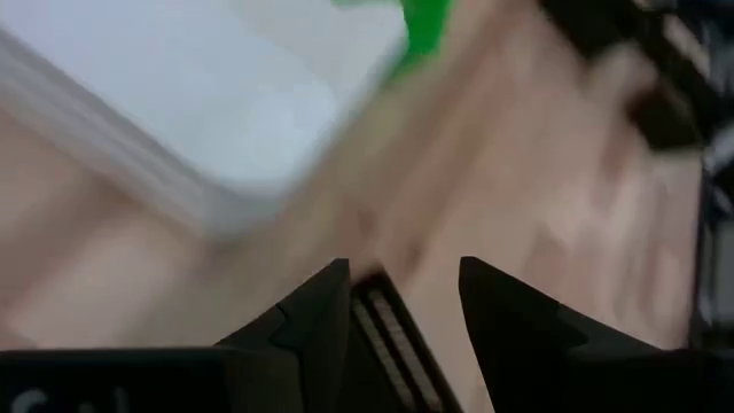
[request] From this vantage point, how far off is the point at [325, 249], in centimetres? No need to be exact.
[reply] Estimated at 27 centimetres.
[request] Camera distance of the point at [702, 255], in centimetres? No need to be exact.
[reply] It's roughly 47 centimetres from the lens.
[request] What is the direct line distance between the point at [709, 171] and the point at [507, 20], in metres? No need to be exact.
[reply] Estimated: 0.40 metres.
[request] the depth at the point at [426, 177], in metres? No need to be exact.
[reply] The point at [426, 177] sits about 0.33 metres away.
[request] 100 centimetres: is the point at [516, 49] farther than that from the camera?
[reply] nope
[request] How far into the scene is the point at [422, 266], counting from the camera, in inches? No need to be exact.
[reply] Close to 12 inches.
